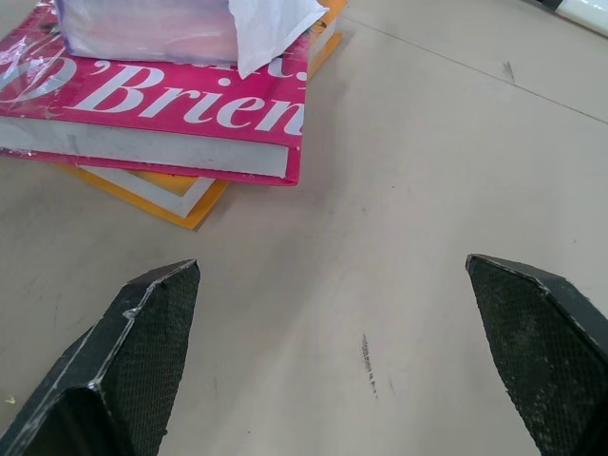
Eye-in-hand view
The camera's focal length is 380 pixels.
the book @ (171,100) further than 0.27 m from cam
Reply YES or NO.

NO

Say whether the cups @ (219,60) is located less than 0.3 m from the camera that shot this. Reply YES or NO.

This photo doesn't show any cups.

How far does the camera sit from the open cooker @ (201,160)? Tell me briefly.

I don't see any open cooker in this image.

Distance from camera to pixel (367,107): does it exceed 0.5 m? Reply YES or NO.

NO

Compute the depth difference, pixel (174,199) minus pixel (336,409). Tell me briefly.

Pixel (174,199) is 0.035 m farther back.

